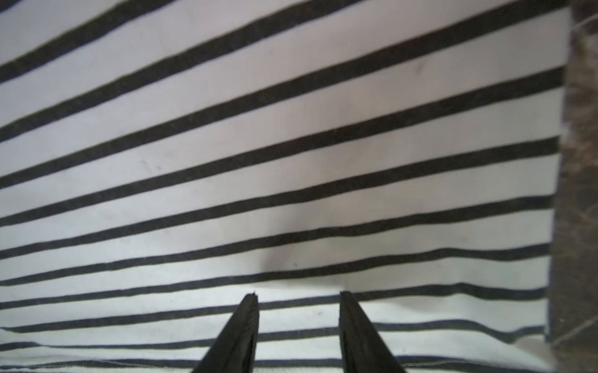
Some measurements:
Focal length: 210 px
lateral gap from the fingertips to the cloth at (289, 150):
0.004 m to the left
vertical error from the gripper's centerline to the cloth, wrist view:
0.063 m up
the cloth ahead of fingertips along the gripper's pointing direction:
0.016 m
